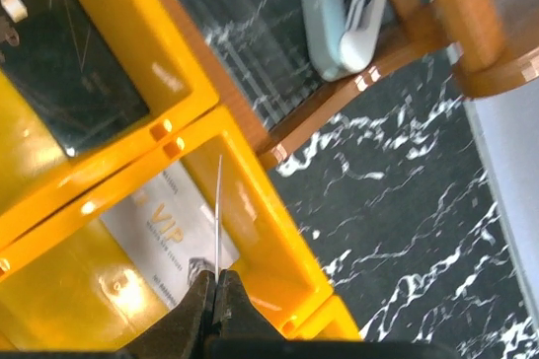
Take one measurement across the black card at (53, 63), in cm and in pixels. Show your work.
True size ≈ 5.6 cm
Endpoints: (16, 89), (99, 31)
Size in pixels = sqrt((99 - 16)^2 + (89 - 31)^2) = 101 px
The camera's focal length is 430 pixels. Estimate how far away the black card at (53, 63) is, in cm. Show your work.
Distance from the camera = focal length * true size / size in pixels = 430 * 5.6 / 101 = 23.8 cm
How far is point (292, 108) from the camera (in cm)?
30.6
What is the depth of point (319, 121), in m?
0.270
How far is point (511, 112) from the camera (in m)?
0.384
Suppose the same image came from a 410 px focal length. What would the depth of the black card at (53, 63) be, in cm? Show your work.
Distance from the camera = focal length * true size / size in pixels = 410 * 5.6 / 101 = 22.7 cm
